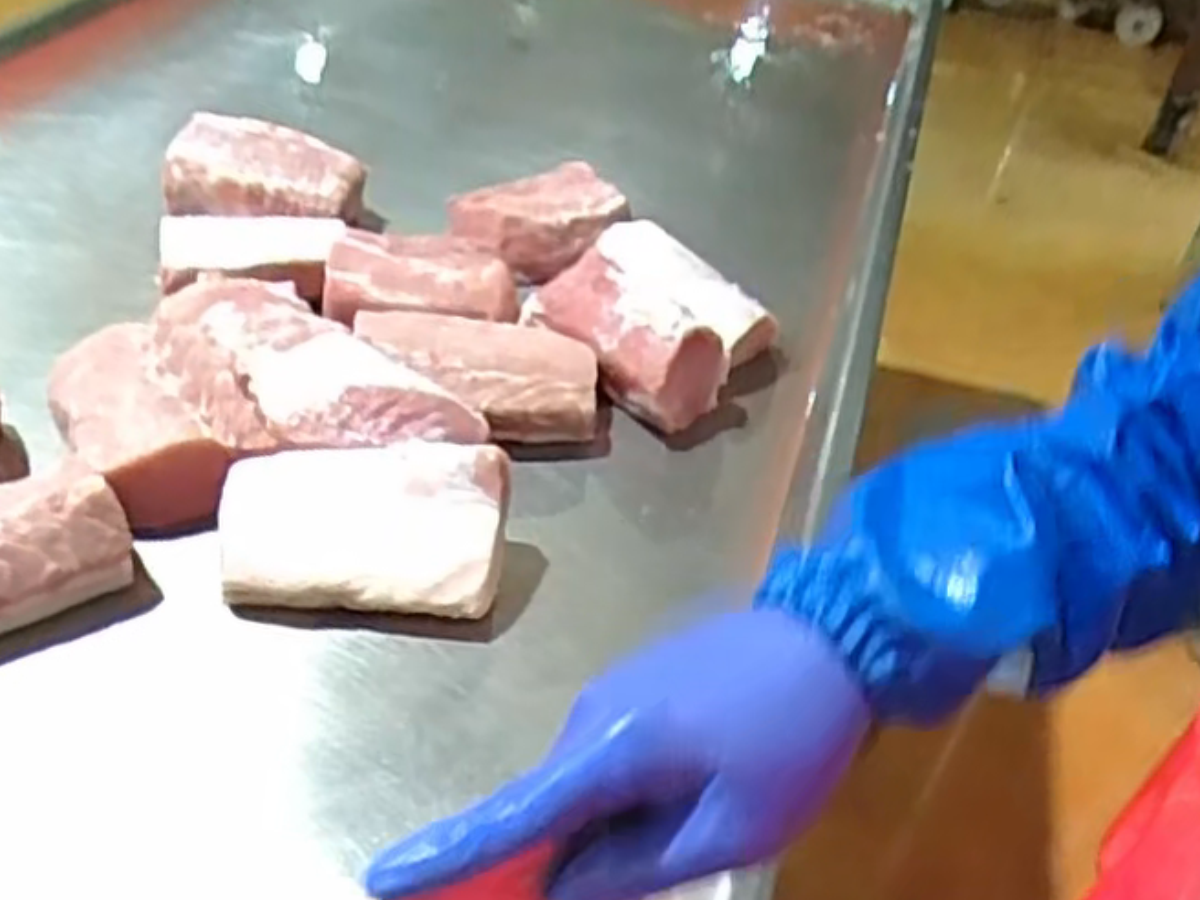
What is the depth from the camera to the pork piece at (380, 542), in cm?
77.2
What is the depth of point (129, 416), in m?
0.803
